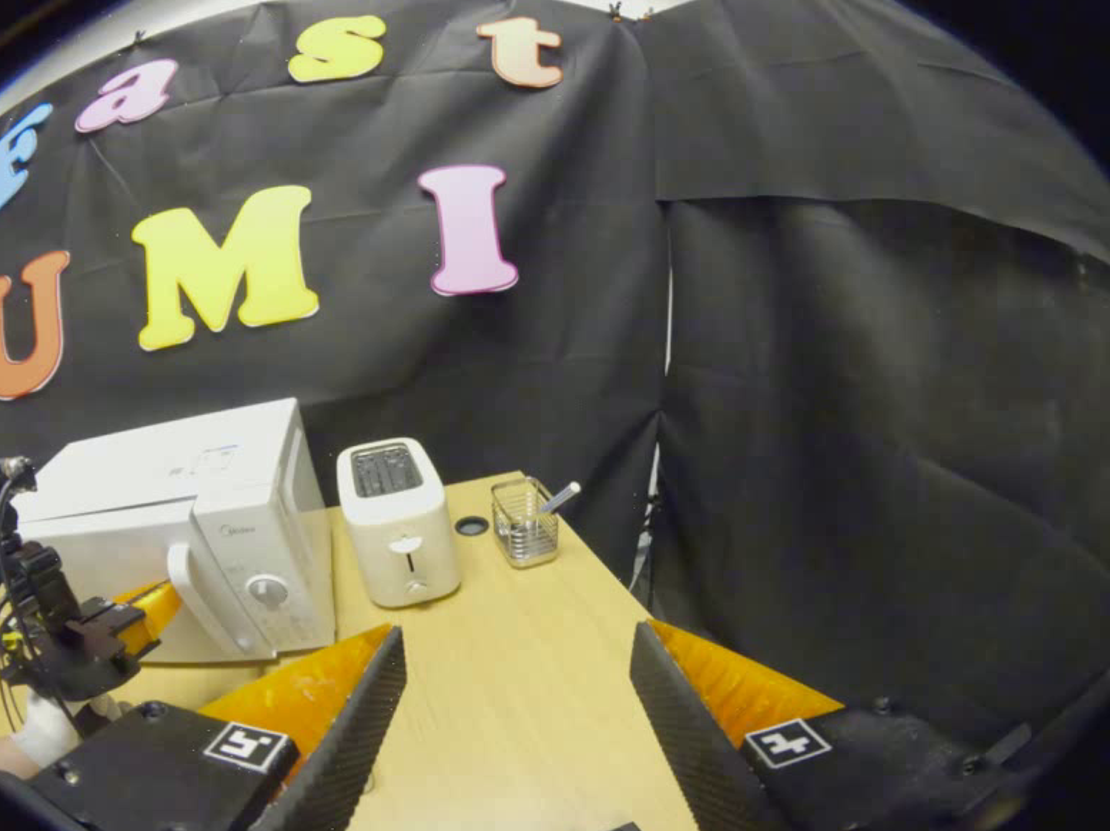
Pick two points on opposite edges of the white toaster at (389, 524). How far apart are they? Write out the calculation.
Real size ≈ 11.6 cm
Edges: (348, 534), (447, 511)
Size in pixels = √((447 - 348)² + (534 - 511)²) = 102 px
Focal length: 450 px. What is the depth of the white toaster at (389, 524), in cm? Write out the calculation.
Depth = focal length × real size / size in pixels = 450 × 11.6 / 102 = 51.2 cm
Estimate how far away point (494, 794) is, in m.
0.29
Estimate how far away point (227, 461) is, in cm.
41.6
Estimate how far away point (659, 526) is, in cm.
112.1
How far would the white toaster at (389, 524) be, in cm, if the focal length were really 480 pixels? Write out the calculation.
Depth = focal length × real size / size in pixels = 480 × 11.6 / 102 = 54.6 cm
